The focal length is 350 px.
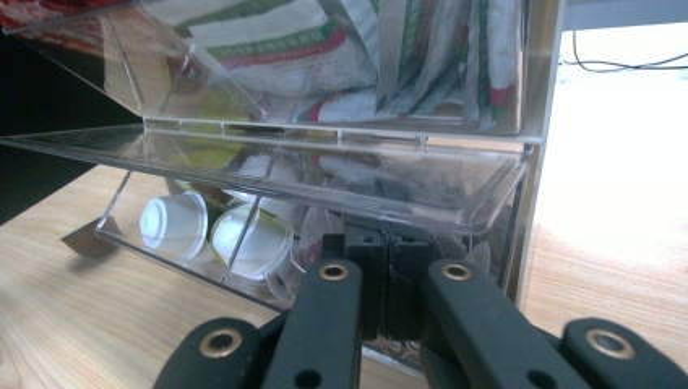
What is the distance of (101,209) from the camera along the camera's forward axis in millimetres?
433

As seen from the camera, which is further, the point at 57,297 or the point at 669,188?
the point at 57,297

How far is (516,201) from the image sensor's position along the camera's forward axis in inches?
5.08

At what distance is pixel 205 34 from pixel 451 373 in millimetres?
140

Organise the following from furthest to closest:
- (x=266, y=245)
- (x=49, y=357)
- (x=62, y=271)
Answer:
(x=62, y=271) > (x=49, y=357) > (x=266, y=245)

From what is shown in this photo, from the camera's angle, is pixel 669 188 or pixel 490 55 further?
pixel 669 188

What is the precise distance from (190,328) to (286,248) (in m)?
0.11

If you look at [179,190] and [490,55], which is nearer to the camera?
[490,55]

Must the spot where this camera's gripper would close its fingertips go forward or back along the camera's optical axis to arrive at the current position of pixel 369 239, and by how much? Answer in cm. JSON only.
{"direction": "back", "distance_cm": 2.9}

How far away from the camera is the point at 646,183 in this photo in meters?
0.27

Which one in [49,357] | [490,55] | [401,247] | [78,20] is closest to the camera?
[401,247]

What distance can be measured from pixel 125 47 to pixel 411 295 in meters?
0.18

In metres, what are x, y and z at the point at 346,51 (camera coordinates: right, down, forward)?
(0.001, -0.053, 0.130)

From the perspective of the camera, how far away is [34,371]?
26.0 centimetres

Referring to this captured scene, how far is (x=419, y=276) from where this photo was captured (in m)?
0.08

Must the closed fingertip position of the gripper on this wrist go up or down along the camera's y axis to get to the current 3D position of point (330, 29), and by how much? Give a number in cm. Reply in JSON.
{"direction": "up", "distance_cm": 6.1}

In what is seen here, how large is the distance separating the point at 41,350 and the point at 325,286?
1.081 feet

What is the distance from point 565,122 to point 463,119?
27.8 cm

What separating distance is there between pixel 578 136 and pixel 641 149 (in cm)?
4.8

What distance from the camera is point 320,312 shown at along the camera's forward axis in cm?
6.0

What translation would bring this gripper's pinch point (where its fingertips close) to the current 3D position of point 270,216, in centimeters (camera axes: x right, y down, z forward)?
(-5.4, 0.7, 10.5)

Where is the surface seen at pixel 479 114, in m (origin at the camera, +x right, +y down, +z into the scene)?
(0.052, -0.030, 0.134)

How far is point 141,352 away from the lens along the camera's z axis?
252 mm

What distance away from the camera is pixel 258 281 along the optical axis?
0.20 m

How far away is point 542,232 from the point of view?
0.830 feet

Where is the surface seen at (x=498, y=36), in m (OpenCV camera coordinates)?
(0.048, -0.049, 0.108)

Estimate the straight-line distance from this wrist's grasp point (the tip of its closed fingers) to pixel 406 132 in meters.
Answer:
0.05
